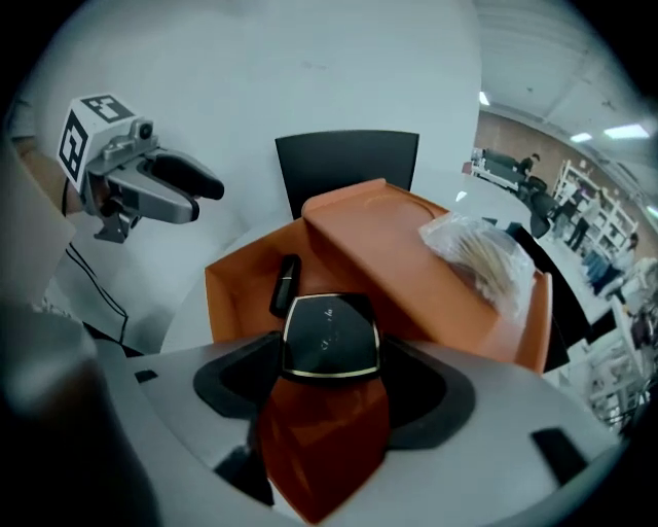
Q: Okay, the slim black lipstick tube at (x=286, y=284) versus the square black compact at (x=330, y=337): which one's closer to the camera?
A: That's the square black compact.
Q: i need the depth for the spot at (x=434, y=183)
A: It's roughly 43.9 centimetres from the lens.
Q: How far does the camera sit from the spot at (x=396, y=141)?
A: Depth: 21.1 centimetres.
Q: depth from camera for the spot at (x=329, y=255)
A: Estimated at 16.6 centimetres.
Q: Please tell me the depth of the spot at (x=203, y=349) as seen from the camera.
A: That's 4.7 centimetres.
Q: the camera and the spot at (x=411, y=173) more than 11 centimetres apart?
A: yes
